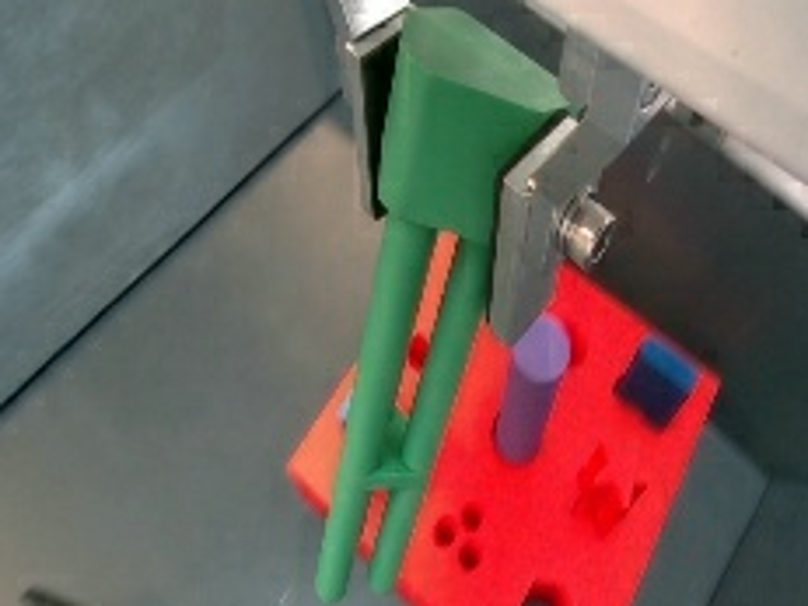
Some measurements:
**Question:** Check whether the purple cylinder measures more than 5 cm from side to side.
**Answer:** No.

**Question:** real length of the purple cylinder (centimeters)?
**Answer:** Probably 9.8 cm.

